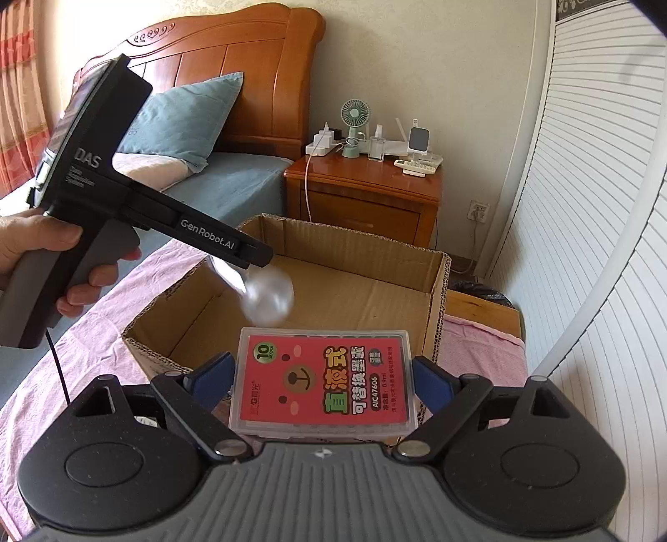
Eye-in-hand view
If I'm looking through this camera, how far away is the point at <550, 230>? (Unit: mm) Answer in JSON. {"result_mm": 691}
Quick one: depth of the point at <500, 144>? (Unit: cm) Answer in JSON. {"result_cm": 96.1}
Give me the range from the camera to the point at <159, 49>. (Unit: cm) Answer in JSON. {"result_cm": 99.3}
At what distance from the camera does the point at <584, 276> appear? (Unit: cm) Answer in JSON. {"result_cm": 48.2}
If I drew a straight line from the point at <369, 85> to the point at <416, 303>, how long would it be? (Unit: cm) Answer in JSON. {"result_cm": 99.7}
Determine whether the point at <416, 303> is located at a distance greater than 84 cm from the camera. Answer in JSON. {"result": false}
